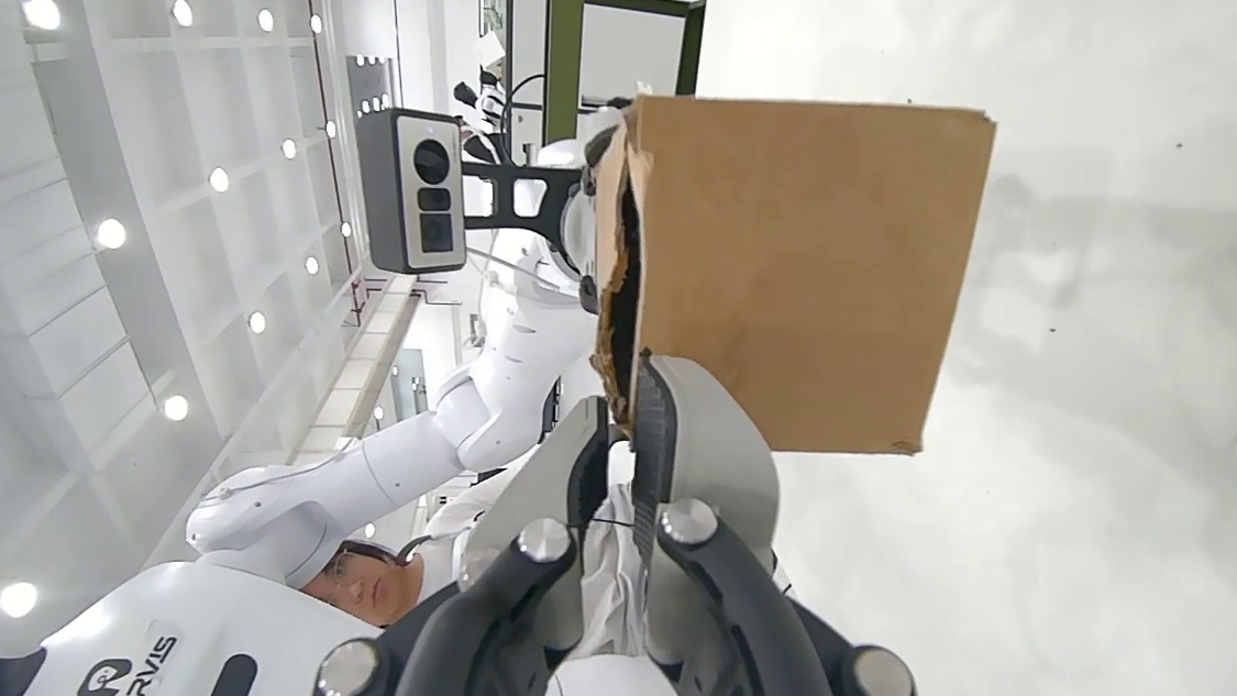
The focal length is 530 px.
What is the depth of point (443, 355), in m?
5.19
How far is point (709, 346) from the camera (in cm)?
12.6
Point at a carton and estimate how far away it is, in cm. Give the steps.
Location: (806, 277)
Opposite edges: (781, 451), (800, 102)
Size in the image = √((800 − 781)² + (451 − 102)²) = 350 px
Real size ≈ 8.2 cm
Depth = focal length × real size ÷ size in the image = 530 × 8.2 ÷ 350 = 12.4 cm
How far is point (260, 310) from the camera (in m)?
4.10
